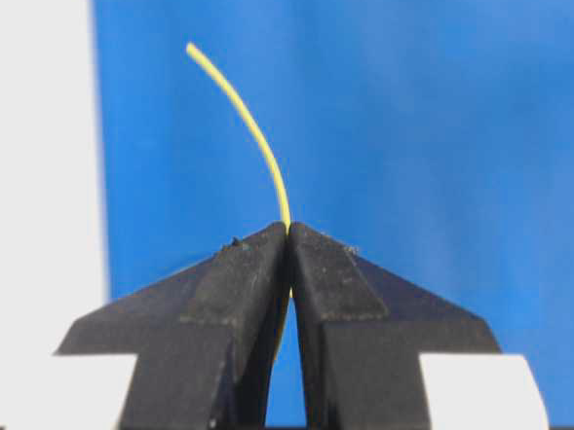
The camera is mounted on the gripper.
At what distance from the camera does point column 536, row 43 appear?
a: 779 mm b: 284 mm c: 172 mm d: 471 mm
b

Is point column 354, row 426 farther from the camera than the solder @ column 259, row 141, or is it the other way around?
a: point column 354, row 426 b: the solder @ column 259, row 141
b

How far from the camera would you say point column 542, row 335 is?
a: 172 mm b: 281 mm c: 64 mm d: 105 mm
b

Who is nearer to the camera, point column 23, row 333 or point column 113, row 389?
a: point column 23, row 333 b: point column 113, row 389
b

